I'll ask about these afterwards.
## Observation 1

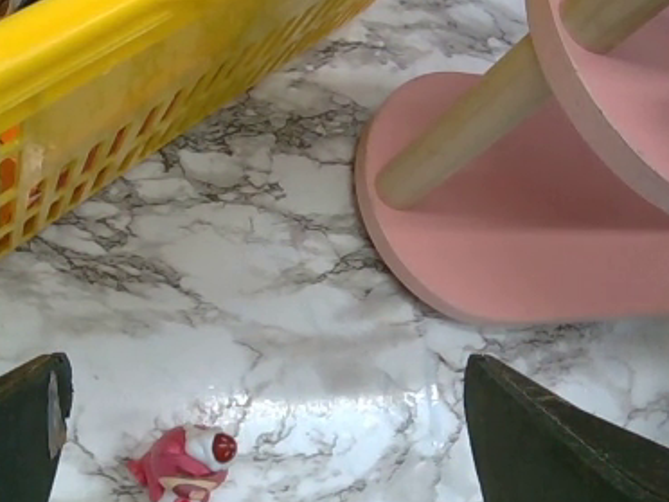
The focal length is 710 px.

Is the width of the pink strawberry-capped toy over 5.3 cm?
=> No
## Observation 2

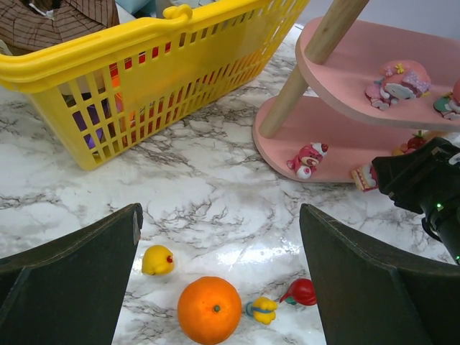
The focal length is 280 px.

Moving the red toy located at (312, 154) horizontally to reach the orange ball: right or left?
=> Left
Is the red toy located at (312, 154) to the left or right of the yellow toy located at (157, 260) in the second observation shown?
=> Right
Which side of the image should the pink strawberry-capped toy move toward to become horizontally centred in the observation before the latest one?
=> Right
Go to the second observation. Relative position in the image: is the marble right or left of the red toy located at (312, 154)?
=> Left
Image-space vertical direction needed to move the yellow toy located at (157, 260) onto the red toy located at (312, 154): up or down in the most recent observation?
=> Up
